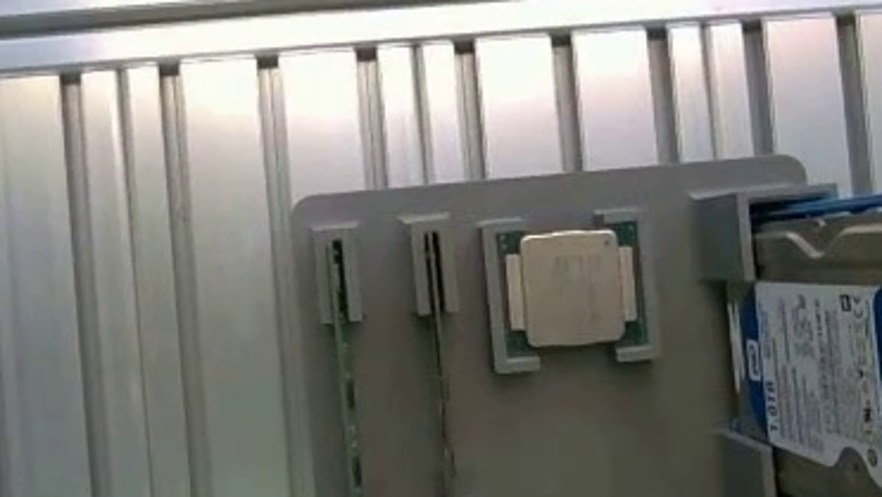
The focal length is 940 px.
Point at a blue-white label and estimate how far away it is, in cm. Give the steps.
Location: (826, 360)
Endpoints: (820, 286), (833, 462)
Size in the image = √((833 − 820)² + (462 − 286)²) = 176 px
Physical size ≈ 5.6 cm
Depth = focal length × physical size / size in the image = 940 × 5.6 / 176 = 29.9 cm
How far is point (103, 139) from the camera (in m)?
0.377
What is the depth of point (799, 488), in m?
0.321
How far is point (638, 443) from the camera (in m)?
0.370
